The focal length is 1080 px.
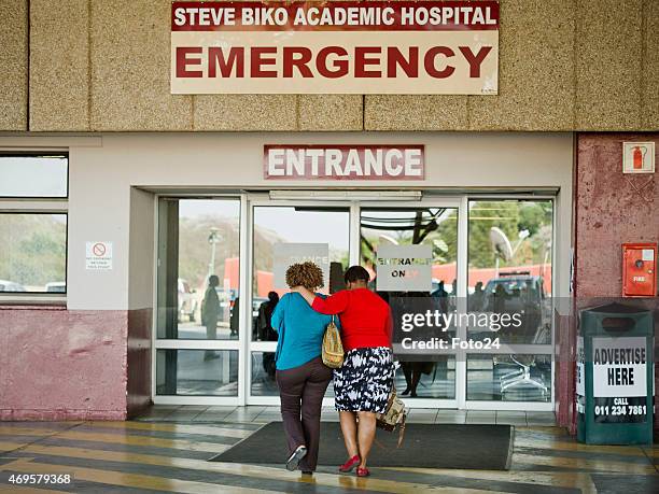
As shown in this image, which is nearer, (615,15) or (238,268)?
(615,15)

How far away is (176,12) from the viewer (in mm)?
11422

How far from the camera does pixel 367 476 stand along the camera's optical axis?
8.82m

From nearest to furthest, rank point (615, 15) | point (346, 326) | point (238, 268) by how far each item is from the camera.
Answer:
point (346, 326)
point (615, 15)
point (238, 268)

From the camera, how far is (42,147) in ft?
39.9

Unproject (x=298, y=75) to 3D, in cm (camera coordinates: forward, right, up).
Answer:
(1134, -32, 179)

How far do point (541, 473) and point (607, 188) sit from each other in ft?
11.3

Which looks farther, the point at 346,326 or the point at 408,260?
the point at 408,260

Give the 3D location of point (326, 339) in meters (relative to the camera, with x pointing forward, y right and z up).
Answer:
(8.59, -0.02, -0.74)

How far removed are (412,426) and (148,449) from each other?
115 inches

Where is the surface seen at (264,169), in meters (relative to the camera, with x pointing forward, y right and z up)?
(11.88, -0.71, 0.85)

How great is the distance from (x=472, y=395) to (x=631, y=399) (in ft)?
8.55

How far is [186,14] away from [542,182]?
4187 millimetres

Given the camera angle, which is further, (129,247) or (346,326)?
(129,247)

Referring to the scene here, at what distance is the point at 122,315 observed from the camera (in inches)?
469

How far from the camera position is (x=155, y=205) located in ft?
42.3

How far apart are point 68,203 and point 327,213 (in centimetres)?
299

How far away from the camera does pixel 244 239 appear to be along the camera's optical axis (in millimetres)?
12883

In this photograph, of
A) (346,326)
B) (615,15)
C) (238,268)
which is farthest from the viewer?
(238,268)

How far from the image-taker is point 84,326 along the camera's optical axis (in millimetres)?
11914

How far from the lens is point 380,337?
348 inches

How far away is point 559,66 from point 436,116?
1.34 m

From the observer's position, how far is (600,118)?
10992 mm
